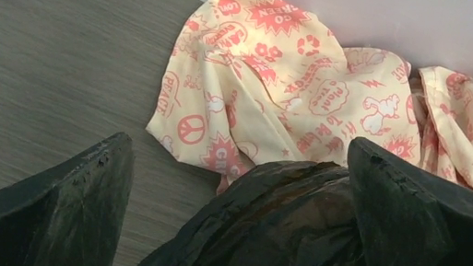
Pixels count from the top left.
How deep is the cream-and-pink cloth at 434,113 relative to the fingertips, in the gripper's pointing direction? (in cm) 17.1 cm in the pointing direction.
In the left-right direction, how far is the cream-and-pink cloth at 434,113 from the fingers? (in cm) 20.0 cm right to line up with the cream-and-pink cloth at 434,113.
